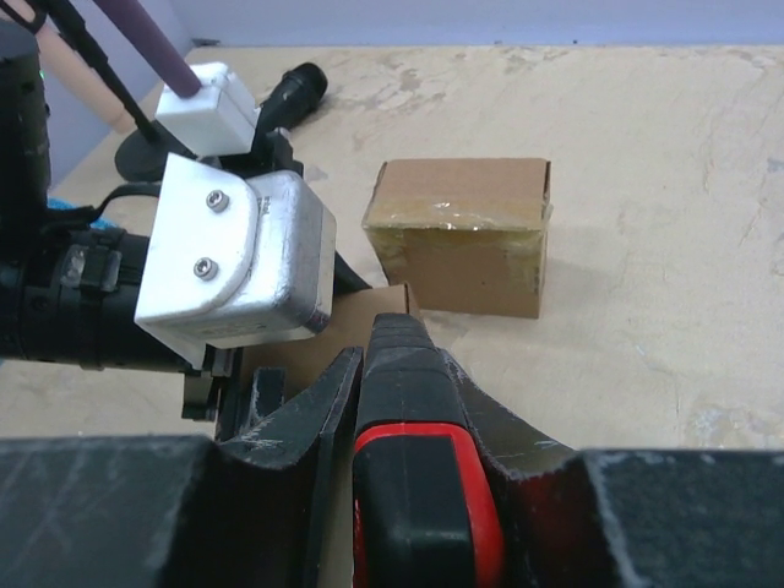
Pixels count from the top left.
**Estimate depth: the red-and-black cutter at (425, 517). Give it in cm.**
6.3

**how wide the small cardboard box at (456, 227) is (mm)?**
110

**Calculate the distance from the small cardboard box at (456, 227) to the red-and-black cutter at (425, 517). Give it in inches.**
9.5

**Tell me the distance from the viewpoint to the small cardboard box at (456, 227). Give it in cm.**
29.0

